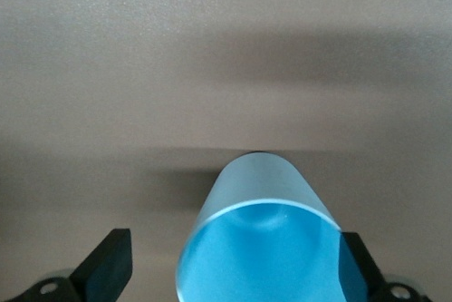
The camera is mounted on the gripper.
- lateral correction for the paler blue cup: 1.0 centimeters right
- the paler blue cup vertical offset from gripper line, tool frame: 2.7 centimeters down
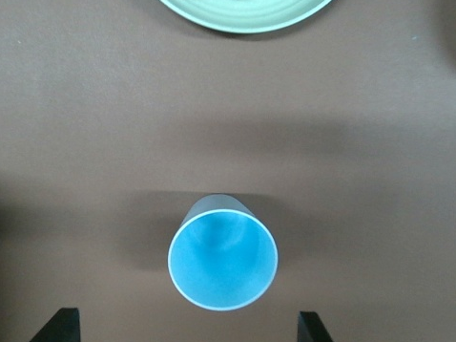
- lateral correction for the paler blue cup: 2.0 centimeters right
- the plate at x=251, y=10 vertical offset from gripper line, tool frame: 19.3 centimeters up
